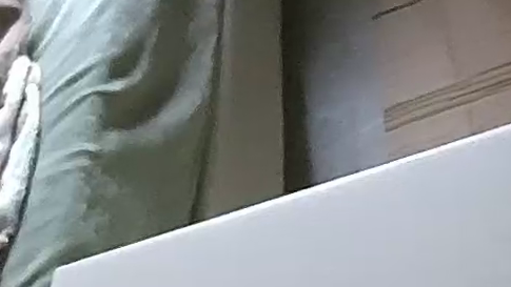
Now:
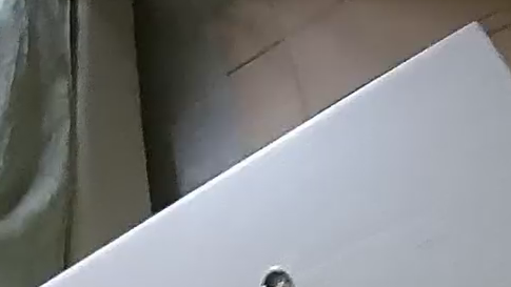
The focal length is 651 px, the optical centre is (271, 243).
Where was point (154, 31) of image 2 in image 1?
out of view
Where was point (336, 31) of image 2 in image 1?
out of view
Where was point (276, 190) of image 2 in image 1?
out of view
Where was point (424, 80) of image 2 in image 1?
out of view
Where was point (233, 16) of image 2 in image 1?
out of view
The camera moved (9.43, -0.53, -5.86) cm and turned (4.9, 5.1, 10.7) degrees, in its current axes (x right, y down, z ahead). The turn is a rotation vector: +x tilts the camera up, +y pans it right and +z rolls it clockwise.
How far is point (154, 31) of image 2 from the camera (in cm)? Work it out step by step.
Same point in image 1: out of view, so can't triangulate
Estimated depth ≈ 140.0 cm
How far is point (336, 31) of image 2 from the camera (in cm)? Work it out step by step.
Same point in image 1: out of view, so can't triangulate
Estimated depth ≈ 106.5 cm
